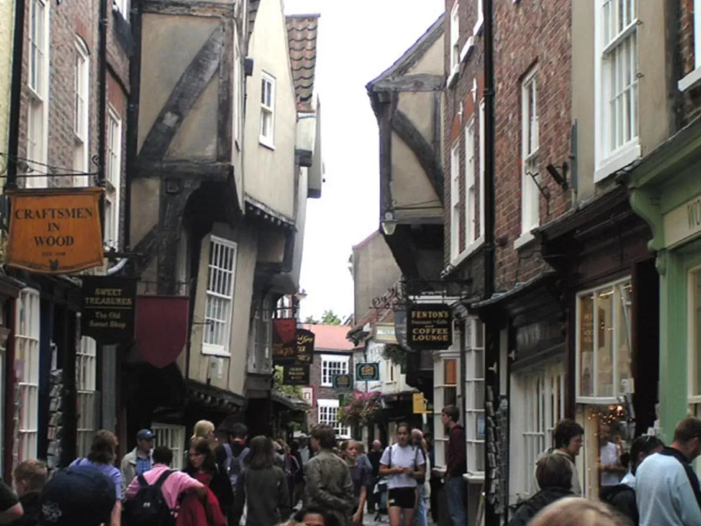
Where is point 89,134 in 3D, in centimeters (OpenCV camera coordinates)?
(-331, -164, 1866)

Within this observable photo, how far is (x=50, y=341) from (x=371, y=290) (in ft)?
130

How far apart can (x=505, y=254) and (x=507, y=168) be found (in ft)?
3.47

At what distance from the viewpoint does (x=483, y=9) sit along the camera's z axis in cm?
1957

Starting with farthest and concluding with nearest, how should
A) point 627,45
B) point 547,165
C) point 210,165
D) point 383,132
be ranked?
point 383,132 > point 210,165 > point 547,165 > point 627,45

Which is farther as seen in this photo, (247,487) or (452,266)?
(452,266)

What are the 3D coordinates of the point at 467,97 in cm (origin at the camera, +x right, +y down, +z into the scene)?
(172, -243, 2169)

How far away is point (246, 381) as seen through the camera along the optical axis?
99.9ft

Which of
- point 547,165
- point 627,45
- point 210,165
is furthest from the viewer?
point 210,165

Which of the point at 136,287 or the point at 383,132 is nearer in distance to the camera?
the point at 136,287

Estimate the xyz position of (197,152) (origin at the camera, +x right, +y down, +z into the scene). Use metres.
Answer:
(-2.21, -1.61, 21.36)

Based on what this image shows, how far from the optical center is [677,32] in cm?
1082

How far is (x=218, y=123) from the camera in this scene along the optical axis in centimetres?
2127

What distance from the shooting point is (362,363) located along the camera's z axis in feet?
189

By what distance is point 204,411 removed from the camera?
27226mm

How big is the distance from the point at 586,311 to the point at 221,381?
12.6 meters

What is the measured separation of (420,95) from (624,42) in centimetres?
1366

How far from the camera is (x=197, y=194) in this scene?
2228 cm

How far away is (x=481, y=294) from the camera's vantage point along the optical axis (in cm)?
1990

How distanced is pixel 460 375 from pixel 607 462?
9694 mm

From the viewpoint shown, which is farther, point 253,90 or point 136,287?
point 253,90

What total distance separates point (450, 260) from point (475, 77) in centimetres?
395

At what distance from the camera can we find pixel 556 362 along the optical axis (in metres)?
15.7
